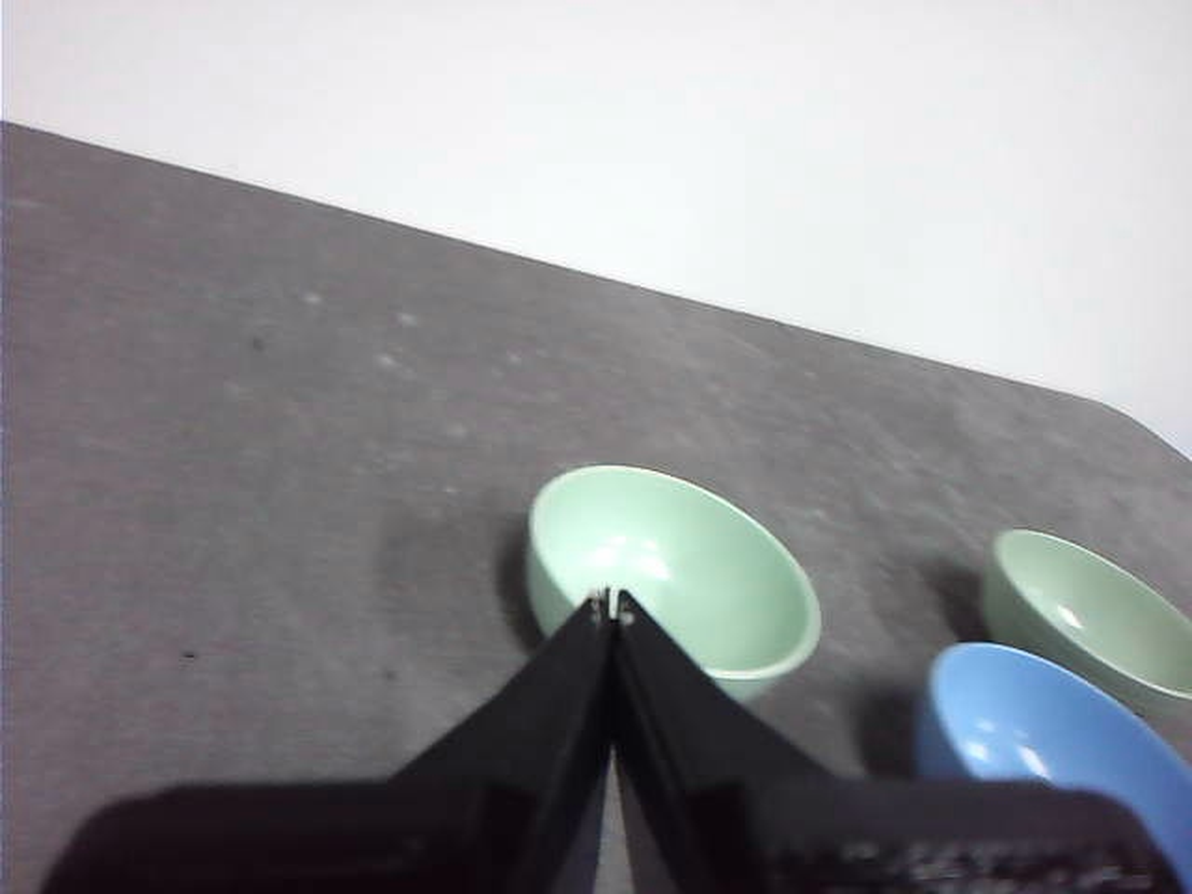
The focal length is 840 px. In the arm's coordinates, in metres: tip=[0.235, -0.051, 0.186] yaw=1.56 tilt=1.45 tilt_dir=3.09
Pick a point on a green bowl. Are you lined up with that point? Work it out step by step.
Green bowl: at (675, 576)
Spot straight below the gripper: below the picture
Error right in the picture ~ 0.092 m
Error up in the picture ~ 0.250 m
Picture right, in the arm's axes = (cos(yaw), sin(yaw)) = (cos(1.56), sin(1.56)) = (0.011, 1.000)
Picture up, in the arm's axes = (-sin(yaw), cos(yaw)) = (-1.000, 0.011)
Move = error right * picture right + error up * picture up = 0.092 * (0.011, 1.000) + 0.250 * (-1.000, 0.011) = (-0.249, 0.095) m
Goal = tip + move = (0.235, -0.051) + (-0.249, 0.095) = (-0.014, 0.044) m
Length of the move = sqrt((-0.249)**2 + 0.095**2) = 0.267 m
Lined up (within 0.02 m)? 0.267 >= 0.02, so no
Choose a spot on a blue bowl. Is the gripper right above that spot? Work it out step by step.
Blue bowl: at (1043, 747)
Spot straight below the gripper: below the picture
Error right in the picture ~ 0.285 m
Error up in the picture ~ 0.199 m
Picture right, in the arm's axes = (cos(yaw), sin(yaw)) = (cos(1.56), sin(1.56)) = (0.011, 1.000)
Picture up, in the arm's axes = (-sin(yaw), cos(yaw)) = (-1.000, 0.011)
Move = error right * picture right + error up * picture up = 0.285 * (0.011, 1.000) + 0.199 * (-1.000, 0.011) = (-0.196, 0.287) m
Goal = tip + move = (0.235, -0.051) + (-0.196, 0.287) = (0.039, 0.236) m
Length of the move = sqrt((-0.196)**2 + 0.287**2) = 0.348 m
Lined up (within 0.02 m)? 0.348 >= 0.02, so no
